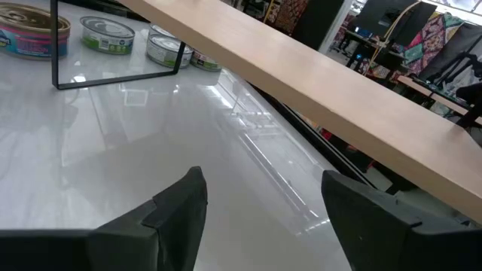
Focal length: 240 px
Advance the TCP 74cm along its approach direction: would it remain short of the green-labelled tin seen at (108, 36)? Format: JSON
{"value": false}

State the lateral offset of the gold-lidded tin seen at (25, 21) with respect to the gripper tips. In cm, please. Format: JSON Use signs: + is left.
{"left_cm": 30.5}

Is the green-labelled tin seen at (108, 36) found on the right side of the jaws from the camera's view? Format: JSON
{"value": false}

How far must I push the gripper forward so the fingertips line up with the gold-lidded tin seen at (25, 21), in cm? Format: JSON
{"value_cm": 26.4}

